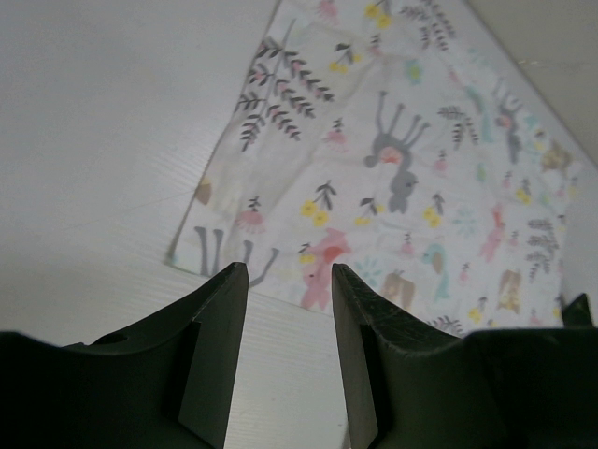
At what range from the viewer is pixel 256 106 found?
0.28 m

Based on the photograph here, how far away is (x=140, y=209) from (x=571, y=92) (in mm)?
563

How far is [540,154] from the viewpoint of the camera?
0.51 meters

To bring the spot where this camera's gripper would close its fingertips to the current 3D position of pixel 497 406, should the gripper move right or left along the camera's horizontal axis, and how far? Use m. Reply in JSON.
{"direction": "right", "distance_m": 0.022}

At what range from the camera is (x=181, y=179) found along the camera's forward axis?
0.843ft

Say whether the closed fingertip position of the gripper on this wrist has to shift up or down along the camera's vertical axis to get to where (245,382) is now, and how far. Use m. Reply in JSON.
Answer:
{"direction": "down", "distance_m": 0.106}

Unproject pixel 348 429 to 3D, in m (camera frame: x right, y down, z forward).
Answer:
(0.012, 0.051, 0.092)

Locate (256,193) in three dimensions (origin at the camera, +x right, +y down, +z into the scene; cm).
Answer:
(-3.5, -2.9, 28.7)

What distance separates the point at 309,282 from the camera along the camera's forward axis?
1.043 ft

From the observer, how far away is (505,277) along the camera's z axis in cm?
48.0

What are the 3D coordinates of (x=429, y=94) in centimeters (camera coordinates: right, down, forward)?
(13.4, -14.2, 38.0)

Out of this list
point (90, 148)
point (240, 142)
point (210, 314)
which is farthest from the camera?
point (240, 142)

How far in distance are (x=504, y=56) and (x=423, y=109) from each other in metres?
0.18

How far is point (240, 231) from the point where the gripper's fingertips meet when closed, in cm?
14.0

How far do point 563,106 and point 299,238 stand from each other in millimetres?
472

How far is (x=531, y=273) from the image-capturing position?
0.52 metres

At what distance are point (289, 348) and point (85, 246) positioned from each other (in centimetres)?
17.7

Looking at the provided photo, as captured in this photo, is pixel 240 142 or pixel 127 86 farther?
pixel 240 142

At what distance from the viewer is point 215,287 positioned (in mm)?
112

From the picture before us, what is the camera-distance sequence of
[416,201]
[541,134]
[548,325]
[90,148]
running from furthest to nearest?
[548,325]
[541,134]
[416,201]
[90,148]

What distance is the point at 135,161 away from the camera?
24.1 cm

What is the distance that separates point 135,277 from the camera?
0.806 ft

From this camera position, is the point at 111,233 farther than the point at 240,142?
No

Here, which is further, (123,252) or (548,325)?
(548,325)

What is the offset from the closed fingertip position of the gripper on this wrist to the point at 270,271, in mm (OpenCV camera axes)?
(-19, 18, 148)

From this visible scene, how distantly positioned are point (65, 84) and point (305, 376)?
11.13 inches

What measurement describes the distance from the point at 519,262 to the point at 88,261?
50.9 centimetres
